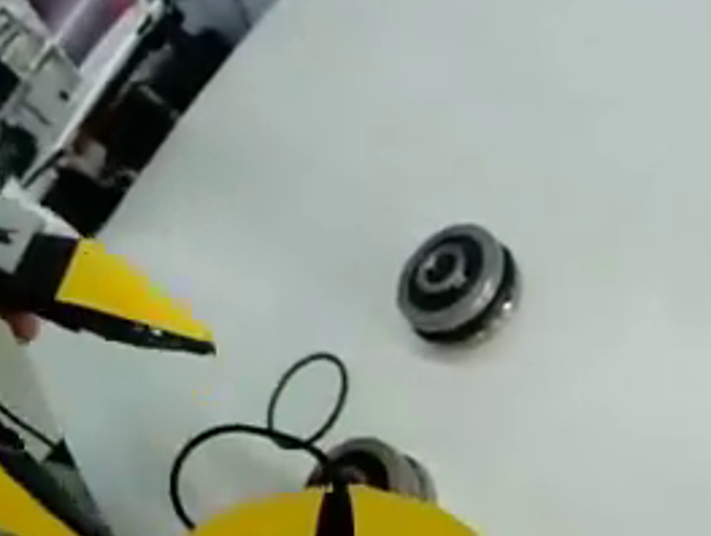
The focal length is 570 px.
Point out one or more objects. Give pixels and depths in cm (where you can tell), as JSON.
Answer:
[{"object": "ring", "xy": [271, 426]}, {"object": "wheel", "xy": [377, 466], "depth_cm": 16.8}]

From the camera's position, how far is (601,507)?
135 mm

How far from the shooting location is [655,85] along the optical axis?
0.20 meters

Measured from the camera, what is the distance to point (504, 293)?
18.6cm

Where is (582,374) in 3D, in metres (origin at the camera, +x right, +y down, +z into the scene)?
(0.069, 0.033, 0.162)

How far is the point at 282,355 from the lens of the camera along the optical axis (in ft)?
0.87

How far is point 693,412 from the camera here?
5.19 inches

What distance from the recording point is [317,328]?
0.847 ft

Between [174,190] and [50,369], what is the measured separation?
210mm

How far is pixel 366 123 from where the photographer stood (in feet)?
1.12

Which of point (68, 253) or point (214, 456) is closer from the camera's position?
point (68, 253)

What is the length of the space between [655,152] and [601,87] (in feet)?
0.17

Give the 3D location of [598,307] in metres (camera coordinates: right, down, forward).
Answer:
(0.077, 0.014, 0.171)

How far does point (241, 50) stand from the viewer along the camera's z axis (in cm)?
67.3

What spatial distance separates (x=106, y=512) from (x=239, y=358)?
0.409 ft

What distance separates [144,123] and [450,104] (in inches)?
142.68

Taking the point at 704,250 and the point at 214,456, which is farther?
the point at 214,456

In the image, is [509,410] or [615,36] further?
[615,36]
